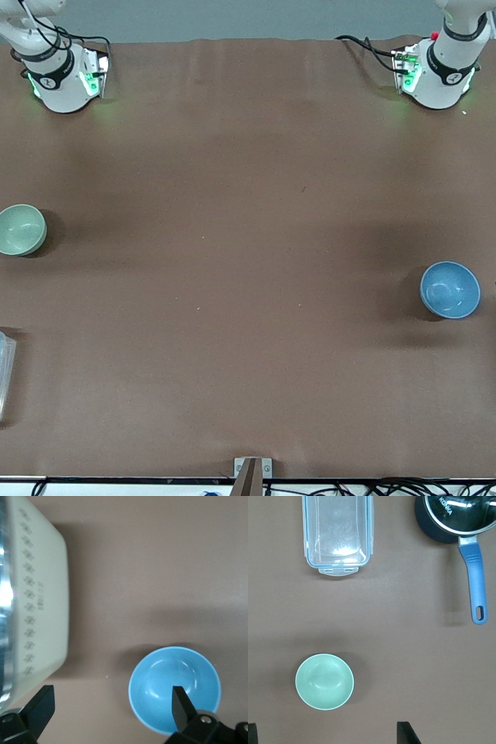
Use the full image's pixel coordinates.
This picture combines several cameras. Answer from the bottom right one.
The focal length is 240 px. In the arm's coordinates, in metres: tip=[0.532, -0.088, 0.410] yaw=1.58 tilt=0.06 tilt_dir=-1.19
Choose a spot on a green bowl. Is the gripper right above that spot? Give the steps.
Green bowl: at (325, 682)
Going straight down, the gripper lands at: (346, 641)
Error right in the picture ≈ -0.054 m
Error up in the picture ≈ -0.101 m
Picture right, in the arm's axes = (cos(yaw), sin(yaw)) = (cos(1.58), sin(1.58)) = (-0.009, 1.000)
Picture up, in the arm's axes = (-sin(yaw), cos(yaw)) = (-1.000, -0.009)
Move = error right × picture right + error up × picture up = -0.054 × (-0.009, 1.000) + (-0.101) × (-1.000, -0.009) = (0.101, -0.053) m
New position = tip + move = (0.532, -0.088) + (0.101, -0.053) = (0.633, -0.141) m
Length of the move = √(0.101² + (-0.053)²) = 0.114 m
Lined up (within 0.02 m)? 0.114 ≥ 0.02, so no
